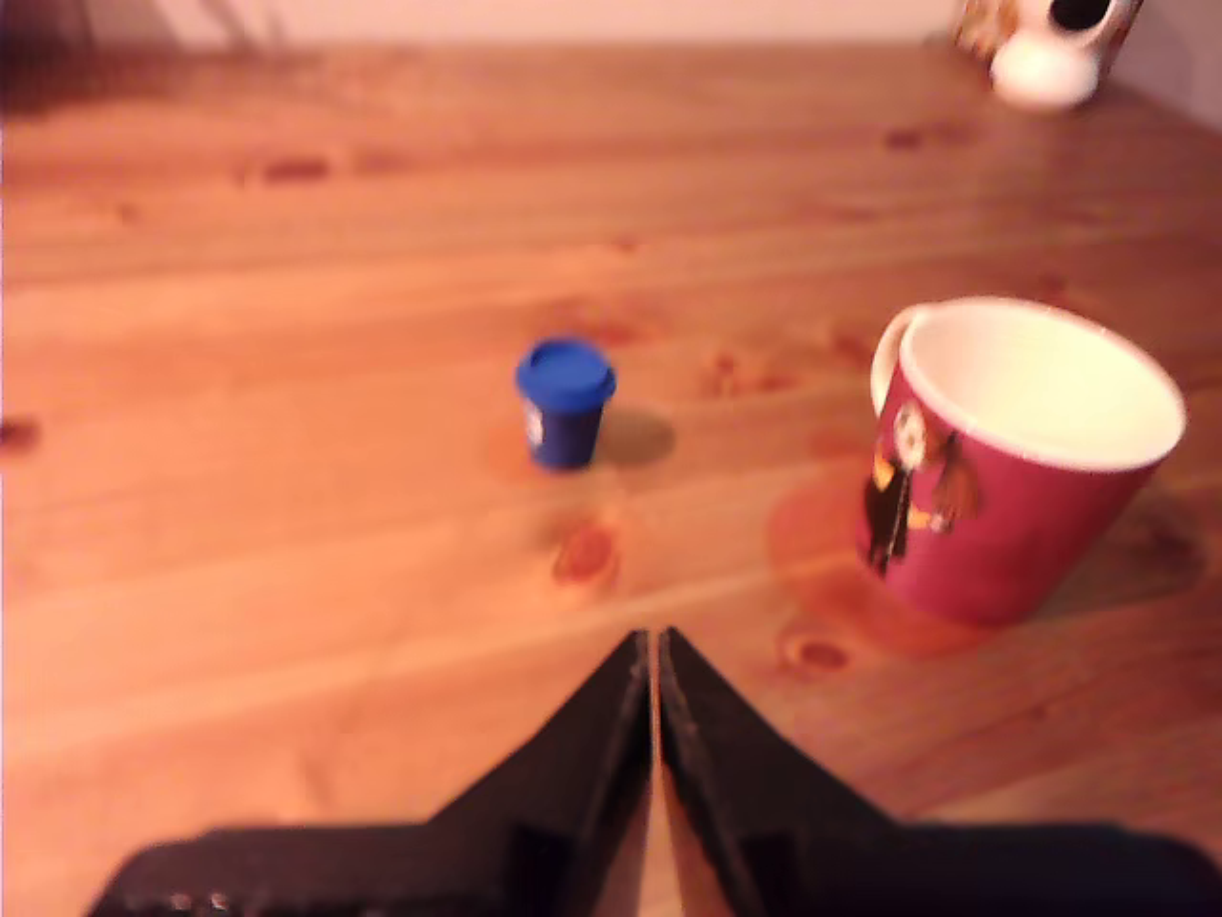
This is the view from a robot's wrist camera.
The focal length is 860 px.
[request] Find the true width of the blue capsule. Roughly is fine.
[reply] Maybe 29 millimetres.
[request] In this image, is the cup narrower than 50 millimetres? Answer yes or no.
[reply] No.
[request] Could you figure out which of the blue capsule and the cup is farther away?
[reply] It would be the blue capsule.
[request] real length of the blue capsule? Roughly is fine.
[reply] That's around 50 millimetres.
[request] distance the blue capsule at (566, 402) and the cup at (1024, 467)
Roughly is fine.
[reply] It's about 146 millimetres.
